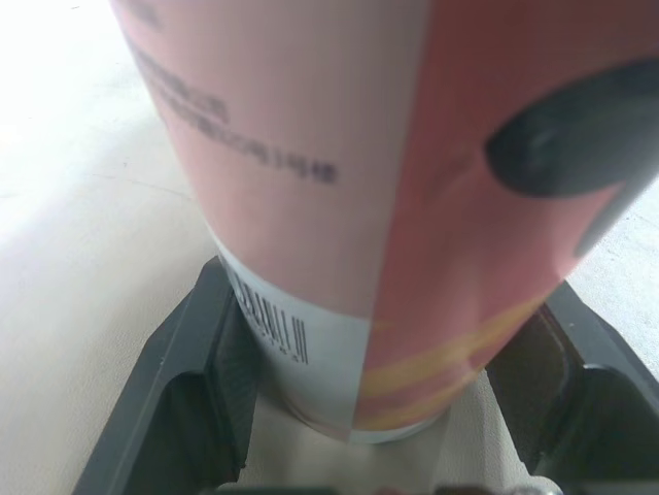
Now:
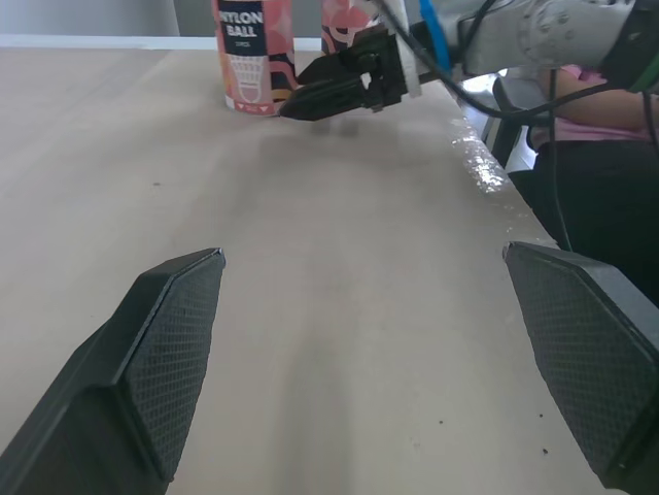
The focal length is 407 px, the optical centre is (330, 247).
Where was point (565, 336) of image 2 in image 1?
on the gripper
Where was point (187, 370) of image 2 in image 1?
on the gripper
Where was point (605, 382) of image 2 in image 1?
on the gripper
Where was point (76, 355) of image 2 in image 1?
on the gripper
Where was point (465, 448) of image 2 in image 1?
out of view
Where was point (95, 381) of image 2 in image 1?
on the gripper
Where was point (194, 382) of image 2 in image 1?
on the gripper
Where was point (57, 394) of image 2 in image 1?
on the gripper
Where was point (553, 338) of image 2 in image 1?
on the gripper
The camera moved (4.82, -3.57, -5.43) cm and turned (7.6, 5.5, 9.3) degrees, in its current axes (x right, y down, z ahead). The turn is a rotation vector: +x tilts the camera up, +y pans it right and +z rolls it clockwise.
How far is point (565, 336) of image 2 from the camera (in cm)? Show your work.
Same point in image 1: it moves with the camera, so can't triangulate
Depth by eye: about 7.5 cm
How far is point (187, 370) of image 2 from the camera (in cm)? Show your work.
Same point in image 1: it moves with the camera, so can't triangulate
Depth by eye: about 7.6 cm
